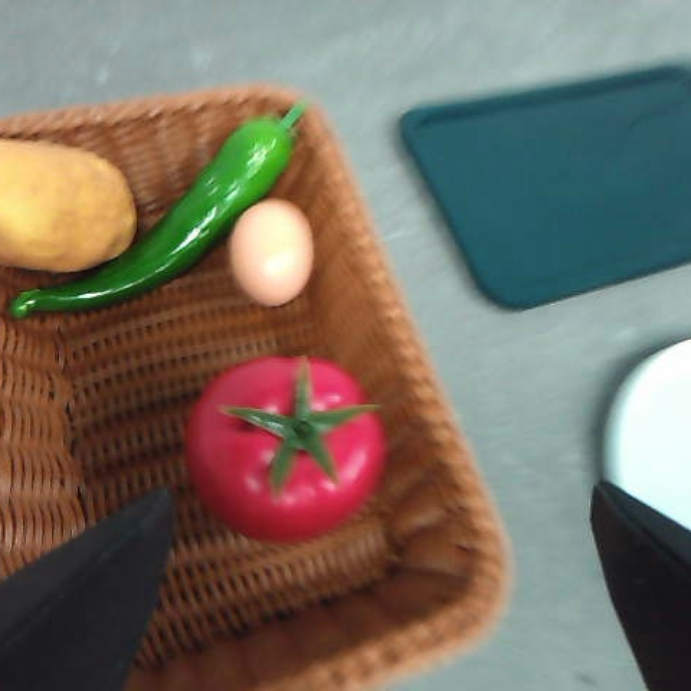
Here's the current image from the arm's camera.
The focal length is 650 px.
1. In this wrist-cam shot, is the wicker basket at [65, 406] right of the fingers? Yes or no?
no
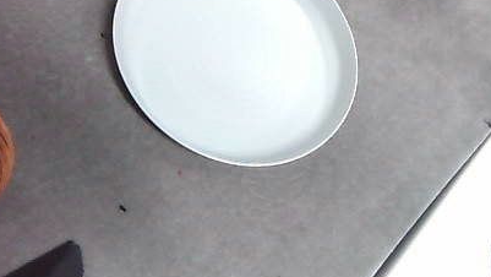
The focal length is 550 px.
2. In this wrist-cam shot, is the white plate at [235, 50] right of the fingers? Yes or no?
no
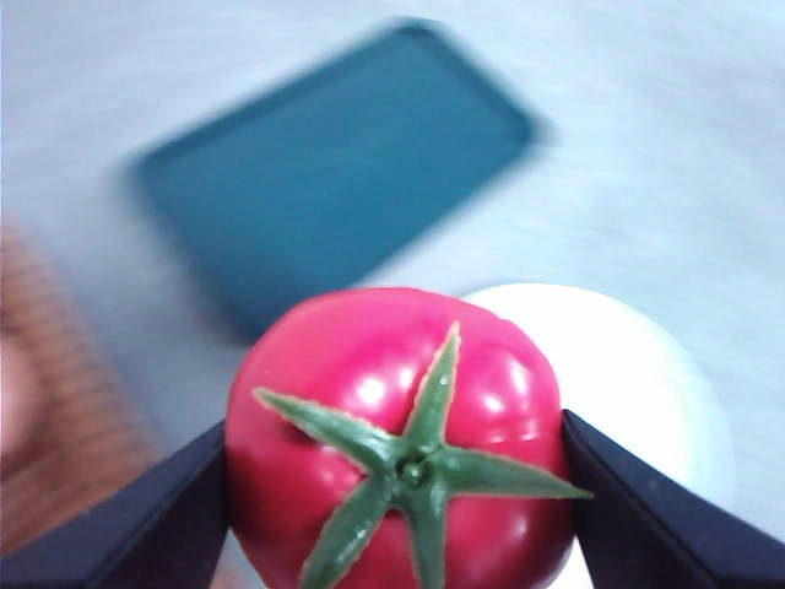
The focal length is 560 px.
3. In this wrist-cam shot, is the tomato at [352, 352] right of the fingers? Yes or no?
no
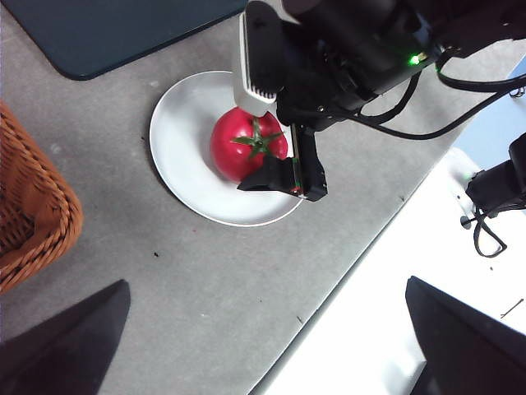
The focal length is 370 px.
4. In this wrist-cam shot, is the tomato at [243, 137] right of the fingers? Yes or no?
no
